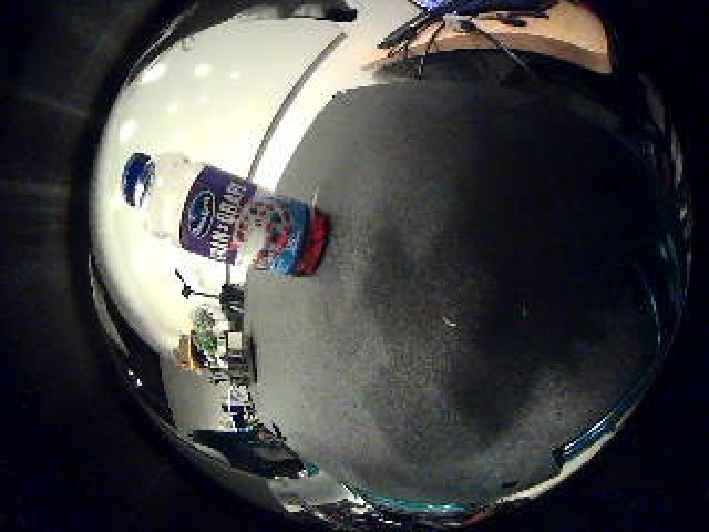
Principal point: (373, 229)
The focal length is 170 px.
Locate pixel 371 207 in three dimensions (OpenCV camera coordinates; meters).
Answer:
(-0.008, -0.013, 0.109)

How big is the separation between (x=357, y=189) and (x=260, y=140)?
2.502 feet

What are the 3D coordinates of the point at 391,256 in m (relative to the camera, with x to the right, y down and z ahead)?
(0.004, 0.014, 0.084)

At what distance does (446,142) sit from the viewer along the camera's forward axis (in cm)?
8.2

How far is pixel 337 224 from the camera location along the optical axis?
0.435 ft

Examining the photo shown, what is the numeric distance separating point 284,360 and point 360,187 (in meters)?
0.206

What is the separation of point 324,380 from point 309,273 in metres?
0.089

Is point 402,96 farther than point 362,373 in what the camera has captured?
Yes

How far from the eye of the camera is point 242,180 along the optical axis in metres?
0.094

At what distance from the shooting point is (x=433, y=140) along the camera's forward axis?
8.9 centimetres

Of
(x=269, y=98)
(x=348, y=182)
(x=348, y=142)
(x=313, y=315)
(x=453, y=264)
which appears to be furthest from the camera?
(x=269, y=98)

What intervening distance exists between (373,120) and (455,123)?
10.2 centimetres

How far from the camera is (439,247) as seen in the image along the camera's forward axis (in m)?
0.068

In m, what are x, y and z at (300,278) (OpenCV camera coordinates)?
(-0.085, 0.051, 0.160)

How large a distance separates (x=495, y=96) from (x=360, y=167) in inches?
4.32

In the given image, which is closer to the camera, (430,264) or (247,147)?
(430,264)

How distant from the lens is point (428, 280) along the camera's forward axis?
67 mm

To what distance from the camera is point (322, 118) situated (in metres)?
0.432

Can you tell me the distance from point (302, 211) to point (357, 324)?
0.090m

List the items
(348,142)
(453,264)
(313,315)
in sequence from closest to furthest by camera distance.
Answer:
(453,264), (313,315), (348,142)

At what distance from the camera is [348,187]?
139mm

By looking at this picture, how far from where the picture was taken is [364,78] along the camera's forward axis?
549mm
